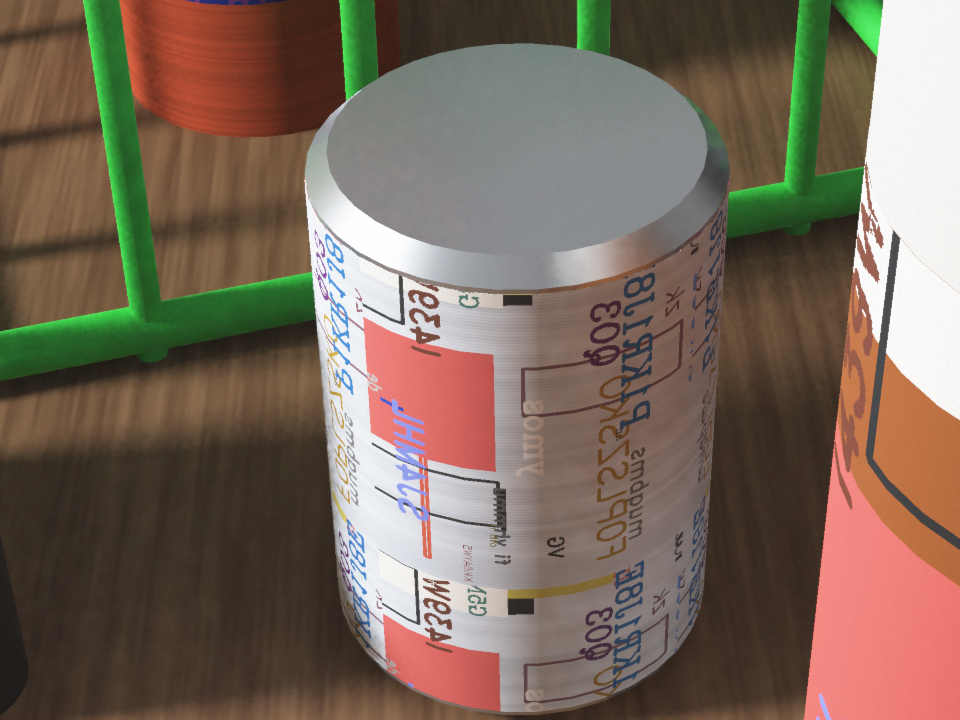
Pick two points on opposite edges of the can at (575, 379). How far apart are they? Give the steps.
Real size: about 7.2 cm
Opposite edges: (321, 379), (716, 379)
Apparent size = 716 - 321 = 395 px
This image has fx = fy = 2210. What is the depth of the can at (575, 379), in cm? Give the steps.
Depth = focal length * real size / apparent size = 2210 * 7.2 / 395 = 40.3 cm
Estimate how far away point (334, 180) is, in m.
0.38
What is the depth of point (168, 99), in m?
0.59
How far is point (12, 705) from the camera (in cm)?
43.1
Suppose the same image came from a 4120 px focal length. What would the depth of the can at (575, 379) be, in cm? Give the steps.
Depth = focal length * real size / apparent size = 4120 * 7.2 / 395 = 75.1 cm
